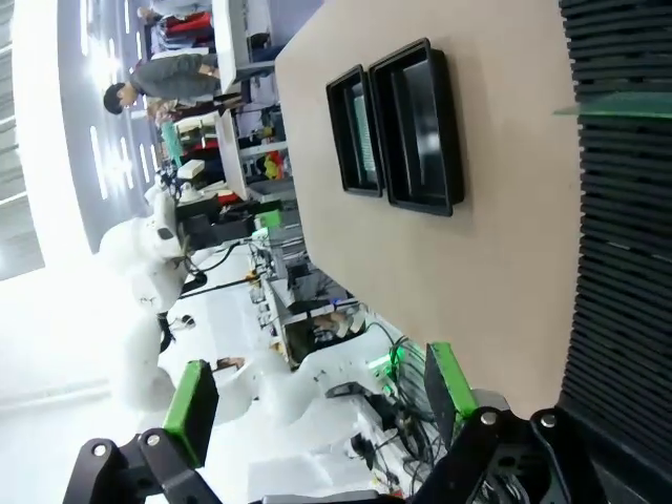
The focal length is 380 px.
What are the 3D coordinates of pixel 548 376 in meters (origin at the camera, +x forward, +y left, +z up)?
(0.331, -0.214, -0.117)

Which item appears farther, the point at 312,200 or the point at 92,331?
the point at 92,331

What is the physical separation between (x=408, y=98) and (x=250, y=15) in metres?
4.299

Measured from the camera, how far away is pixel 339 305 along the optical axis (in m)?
3.076

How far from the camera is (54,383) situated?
11.492ft

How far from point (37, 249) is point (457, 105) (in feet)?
14.292

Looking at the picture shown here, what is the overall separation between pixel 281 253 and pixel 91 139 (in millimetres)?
3282

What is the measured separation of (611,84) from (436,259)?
0.329 meters

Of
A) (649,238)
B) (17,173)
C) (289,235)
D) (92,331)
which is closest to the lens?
(649,238)

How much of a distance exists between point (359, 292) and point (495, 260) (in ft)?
1.388

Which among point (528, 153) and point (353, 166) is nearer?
point (528, 153)

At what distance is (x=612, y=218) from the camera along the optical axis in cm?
21.7

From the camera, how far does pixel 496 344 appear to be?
405 mm

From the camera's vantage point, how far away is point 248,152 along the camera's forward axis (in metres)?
2.339

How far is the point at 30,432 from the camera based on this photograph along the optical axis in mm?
3030

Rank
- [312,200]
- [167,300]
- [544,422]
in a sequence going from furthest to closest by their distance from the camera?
[312,200], [167,300], [544,422]

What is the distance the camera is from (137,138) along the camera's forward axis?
5.930 meters

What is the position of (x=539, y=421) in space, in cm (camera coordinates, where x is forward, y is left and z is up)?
(9.1, -5.8, -4.6)

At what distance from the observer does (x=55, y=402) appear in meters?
3.541

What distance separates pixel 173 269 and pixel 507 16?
0.617 m

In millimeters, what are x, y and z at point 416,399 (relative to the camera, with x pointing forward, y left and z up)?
(988, -220, -383)

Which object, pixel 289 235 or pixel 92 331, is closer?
pixel 289 235

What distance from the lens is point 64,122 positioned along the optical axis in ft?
9.960
